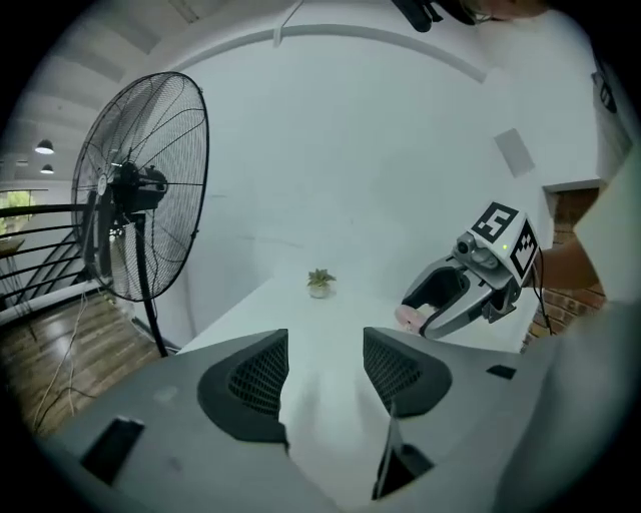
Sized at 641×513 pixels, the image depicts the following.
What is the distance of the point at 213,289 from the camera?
578mm

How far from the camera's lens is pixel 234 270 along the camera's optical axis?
558 millimetres

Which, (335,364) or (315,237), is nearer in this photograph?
(335,364)

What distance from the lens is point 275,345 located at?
0.256 ft

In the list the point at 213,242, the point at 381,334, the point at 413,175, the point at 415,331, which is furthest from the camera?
the point at 213,242

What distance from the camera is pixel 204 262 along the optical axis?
56.3 cm

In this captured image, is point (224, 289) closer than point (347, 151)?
No

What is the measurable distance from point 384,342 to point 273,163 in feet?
2.003

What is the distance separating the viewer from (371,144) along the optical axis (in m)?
0.461

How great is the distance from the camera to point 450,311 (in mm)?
135

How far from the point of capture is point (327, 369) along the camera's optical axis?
0.683ft

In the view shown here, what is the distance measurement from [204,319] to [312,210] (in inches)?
28.85

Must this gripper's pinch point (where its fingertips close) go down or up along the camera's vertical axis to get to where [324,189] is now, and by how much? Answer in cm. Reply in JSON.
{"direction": "up", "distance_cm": 28.2}

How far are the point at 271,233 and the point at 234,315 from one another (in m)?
0.318

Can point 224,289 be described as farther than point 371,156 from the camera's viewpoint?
Yes

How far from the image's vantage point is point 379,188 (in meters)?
0.486

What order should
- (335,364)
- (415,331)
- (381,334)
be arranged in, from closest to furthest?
1. (381,334)
2. (415,331)
3. (335,364)

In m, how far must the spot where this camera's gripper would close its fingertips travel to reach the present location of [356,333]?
0.247

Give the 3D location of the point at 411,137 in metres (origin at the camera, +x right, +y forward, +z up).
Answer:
(0.335, 0.443, 0.452)

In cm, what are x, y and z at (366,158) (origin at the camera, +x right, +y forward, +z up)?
(15.1, 47.2, 34.4)

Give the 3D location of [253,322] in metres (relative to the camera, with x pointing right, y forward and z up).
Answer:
(-0.145, 0.286, -0.139)

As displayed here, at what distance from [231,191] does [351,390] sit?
0.687 metres

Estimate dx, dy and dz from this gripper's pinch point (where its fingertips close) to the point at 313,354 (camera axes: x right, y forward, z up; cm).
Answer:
(-2.4, 12.6, -11.8)

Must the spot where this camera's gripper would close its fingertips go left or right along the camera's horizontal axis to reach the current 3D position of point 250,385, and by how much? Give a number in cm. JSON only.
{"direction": "left", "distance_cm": 4.3}

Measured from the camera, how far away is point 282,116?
460 mm

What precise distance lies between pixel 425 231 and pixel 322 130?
533 millimetres

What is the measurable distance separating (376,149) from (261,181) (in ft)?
1.417
